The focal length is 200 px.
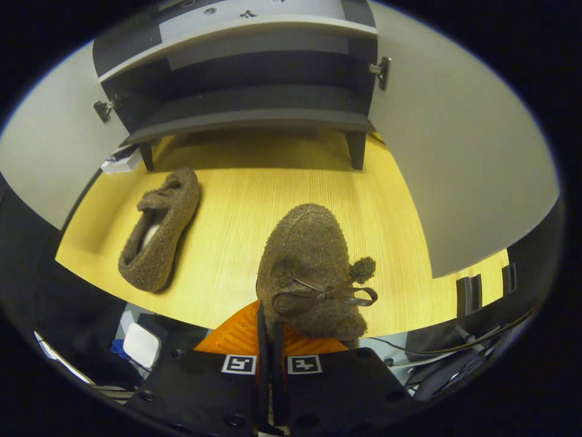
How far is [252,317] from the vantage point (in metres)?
0.112

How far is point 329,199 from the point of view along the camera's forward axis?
317 mm

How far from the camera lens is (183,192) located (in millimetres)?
267

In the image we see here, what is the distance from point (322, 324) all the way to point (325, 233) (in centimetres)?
7.6

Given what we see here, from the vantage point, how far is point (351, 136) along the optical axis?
30.1 centimetres

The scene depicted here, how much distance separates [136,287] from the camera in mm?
185

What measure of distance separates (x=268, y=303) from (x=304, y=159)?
0.330 m

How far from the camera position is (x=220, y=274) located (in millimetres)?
251

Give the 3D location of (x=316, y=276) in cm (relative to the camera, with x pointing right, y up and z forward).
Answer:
(1.7, -4.3, 12.1)

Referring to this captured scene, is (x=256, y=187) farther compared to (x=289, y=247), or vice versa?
(x=256, y=187)

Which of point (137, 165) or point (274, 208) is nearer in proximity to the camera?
point (274, 208)

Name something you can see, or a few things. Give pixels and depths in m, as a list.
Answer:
- wooden bench (257, 206): 0.314 m
- held slipper (313, 273): 0.122 m
- shoe cabinet (245, 103): 0.299 m

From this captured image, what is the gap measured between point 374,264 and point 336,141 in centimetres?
31.9

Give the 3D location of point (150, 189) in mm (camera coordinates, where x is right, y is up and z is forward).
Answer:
(-313, 77, 344)

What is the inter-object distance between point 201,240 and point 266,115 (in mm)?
250

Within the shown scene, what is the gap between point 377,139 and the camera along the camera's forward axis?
0.422 metres

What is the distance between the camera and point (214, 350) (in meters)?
0.067

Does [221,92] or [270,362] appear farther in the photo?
[221,92]
